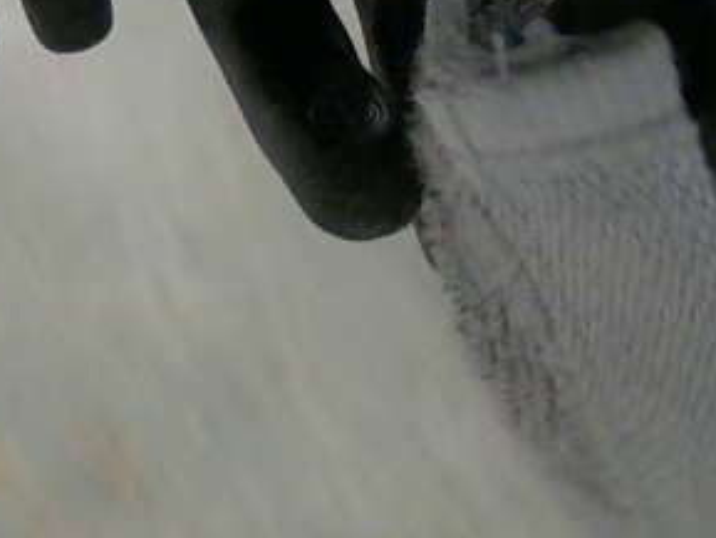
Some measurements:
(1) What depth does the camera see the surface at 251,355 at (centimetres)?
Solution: 59.2
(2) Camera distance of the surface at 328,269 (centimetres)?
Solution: 61.7
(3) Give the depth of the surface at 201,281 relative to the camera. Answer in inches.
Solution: 23.8
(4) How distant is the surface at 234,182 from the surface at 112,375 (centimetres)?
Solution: 14.6
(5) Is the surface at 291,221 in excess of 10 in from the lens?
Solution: Yes.
